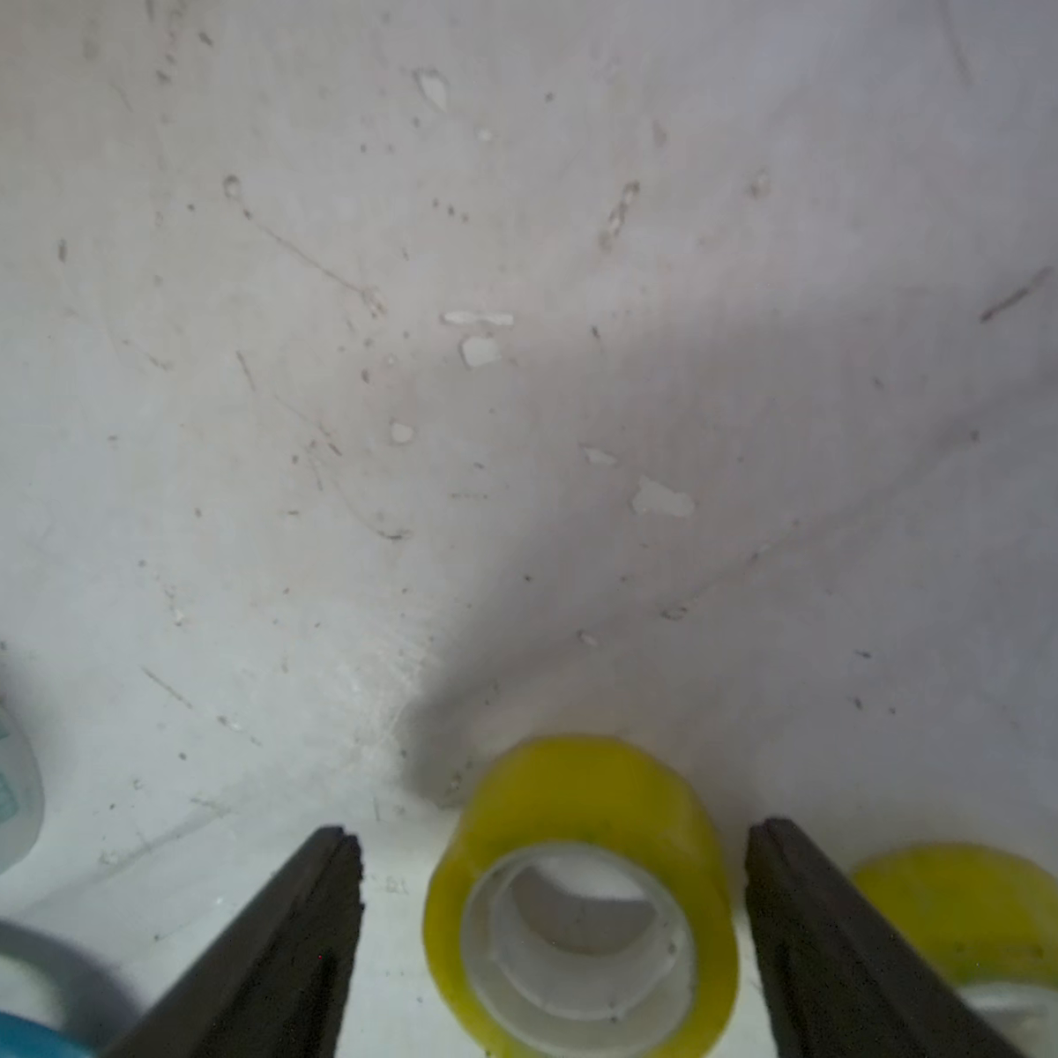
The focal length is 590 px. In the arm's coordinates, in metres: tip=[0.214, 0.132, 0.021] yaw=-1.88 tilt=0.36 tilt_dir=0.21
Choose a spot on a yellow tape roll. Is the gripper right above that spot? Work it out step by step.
Yellow tape roll: at (581, 906)
Spot straight below the gripper: (551, 854)
Offset right in the image: about 0.004 m
Offset up in the image: about -0.016 m
Image right, in the arm's axes = (cos(yaw), sin(yaw)) = (cos(-1.88), sin(-1.88)) = (-0.304, -0.953)
Image up, in the arm's axes = (-sin(yaw), cos(yaw)) = (0.953, -0.304)
Move = offset right * image right + offset up * image up = 0.004 * (-0.304, -0.953) + (-0.016) * (0.953, -0.304) = (-0.016, 0.001) m
Target = tip + move = (0.214, 0.132) + (-0.016, 0.001) = (0.198, 0.133) m
Length of the move = sqrt((-0.016)^2 + 0.001^2) = 0.016 m
Lined up (within 0.02 m)? 0.016 < 0.02, so yes
